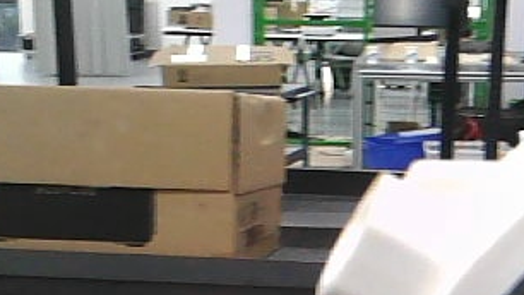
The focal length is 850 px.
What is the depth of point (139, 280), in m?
1.08
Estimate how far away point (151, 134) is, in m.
1.05
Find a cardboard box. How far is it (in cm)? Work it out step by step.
Location: (7, 165)
Opposite edges: (86, 250), (92, 89)
Apparent size = √((92 - 86)² + (250 - 89)²) = 161 px
True size ≈ 21.1 cm
Distance = focal length · true size / apparent size = 850 · 21.1 / 161 = 111.4 cm
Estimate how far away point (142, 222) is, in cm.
108.5
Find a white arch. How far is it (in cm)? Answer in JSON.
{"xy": [437, 240], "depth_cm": 8.5}
